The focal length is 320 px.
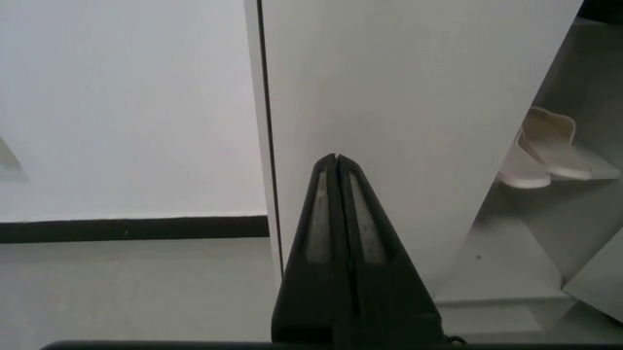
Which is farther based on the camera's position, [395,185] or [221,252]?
[221,252]

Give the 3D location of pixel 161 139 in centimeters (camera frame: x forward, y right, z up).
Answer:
(57.6, -26.8, 7.1)

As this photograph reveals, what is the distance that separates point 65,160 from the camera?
60.0 centimetres

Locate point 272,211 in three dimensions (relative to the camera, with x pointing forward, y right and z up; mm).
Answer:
(330, -39, -33)

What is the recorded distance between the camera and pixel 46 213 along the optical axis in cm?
68.1

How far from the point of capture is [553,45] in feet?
0.801

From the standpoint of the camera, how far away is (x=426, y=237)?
1.274ft

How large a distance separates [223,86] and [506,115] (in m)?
0.402

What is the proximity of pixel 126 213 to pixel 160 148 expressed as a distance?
0.665 feet

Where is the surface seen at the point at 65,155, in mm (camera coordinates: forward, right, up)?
(592, -453, 45)

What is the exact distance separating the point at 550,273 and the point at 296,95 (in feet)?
1.803

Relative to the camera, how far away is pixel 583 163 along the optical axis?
0.413 m

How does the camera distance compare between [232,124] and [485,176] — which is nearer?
[485,176]

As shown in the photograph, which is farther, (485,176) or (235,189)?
(235,189)

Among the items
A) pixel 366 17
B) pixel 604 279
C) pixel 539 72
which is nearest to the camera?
pixel 366 17

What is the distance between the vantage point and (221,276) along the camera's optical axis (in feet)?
2.197

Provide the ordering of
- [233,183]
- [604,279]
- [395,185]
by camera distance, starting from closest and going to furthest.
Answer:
[395,185] → [604,279] → [233,183]

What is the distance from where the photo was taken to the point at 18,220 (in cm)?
69.1

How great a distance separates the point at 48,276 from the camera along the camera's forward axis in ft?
2.214

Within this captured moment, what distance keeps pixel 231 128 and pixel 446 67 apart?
40.2 cm

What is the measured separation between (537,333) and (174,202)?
750 mm

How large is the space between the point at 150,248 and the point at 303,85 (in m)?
0.632

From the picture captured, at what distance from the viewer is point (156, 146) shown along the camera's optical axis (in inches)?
23.02
